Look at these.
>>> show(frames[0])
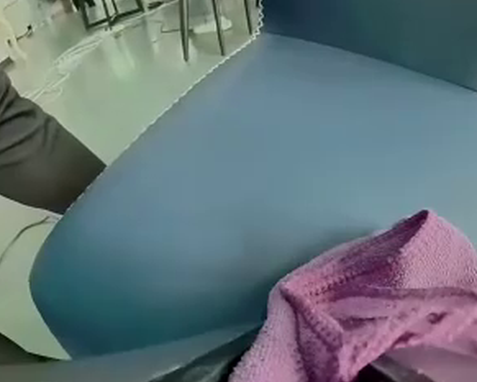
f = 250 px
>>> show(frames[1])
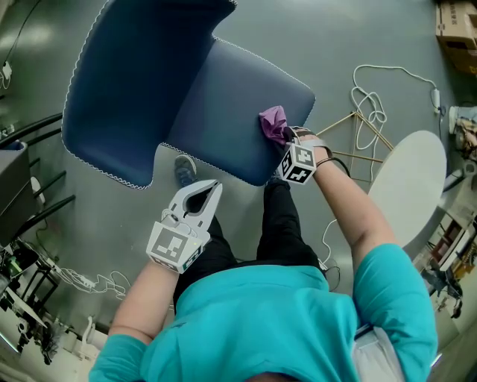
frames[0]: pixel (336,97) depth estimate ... 212 mm
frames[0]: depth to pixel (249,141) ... 196 mm
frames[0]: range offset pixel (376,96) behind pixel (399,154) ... 43 mm
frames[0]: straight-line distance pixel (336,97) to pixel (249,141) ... 97 mm
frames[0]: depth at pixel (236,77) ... 253 mm
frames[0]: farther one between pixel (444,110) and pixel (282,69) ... pixel (282,69)
